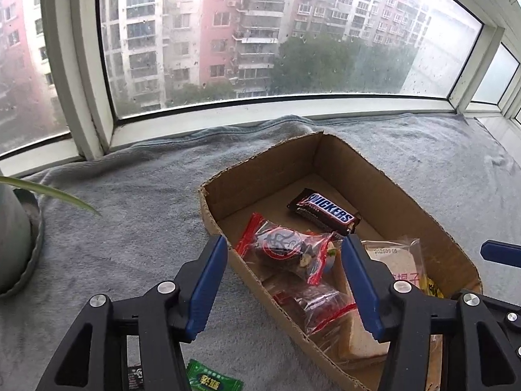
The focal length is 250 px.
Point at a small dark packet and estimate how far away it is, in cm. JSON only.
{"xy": [310, 204], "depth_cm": 25.2}
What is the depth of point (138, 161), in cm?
27.9
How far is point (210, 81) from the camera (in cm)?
32.0
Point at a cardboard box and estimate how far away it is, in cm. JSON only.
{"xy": [321, 163], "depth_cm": 30.5}
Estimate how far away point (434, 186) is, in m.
0.35
